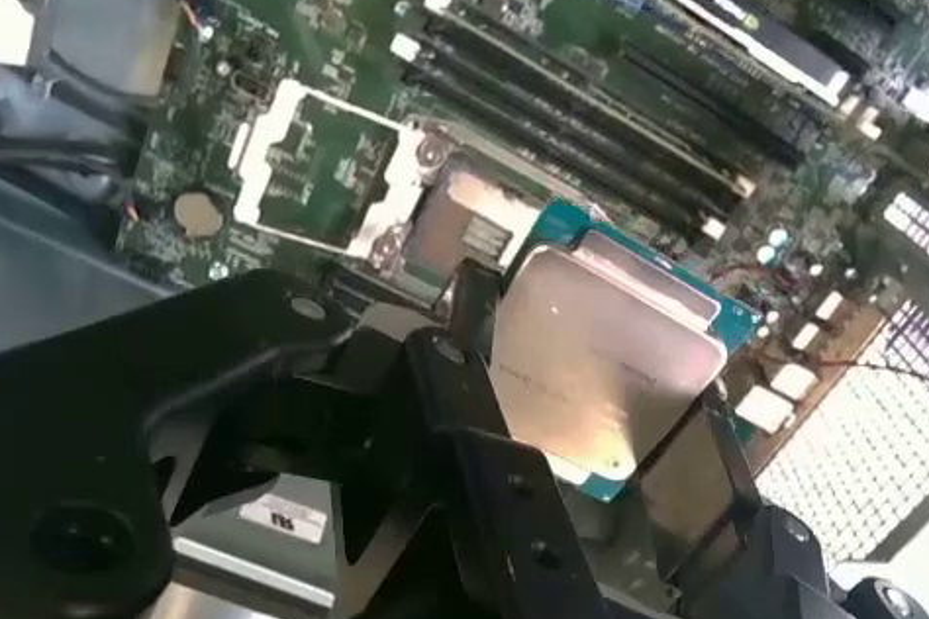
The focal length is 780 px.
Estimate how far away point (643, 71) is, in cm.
30.9
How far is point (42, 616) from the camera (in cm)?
5.5
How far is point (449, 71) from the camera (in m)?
0.308
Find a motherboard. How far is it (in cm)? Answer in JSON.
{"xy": [387, 91], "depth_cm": 31.3}
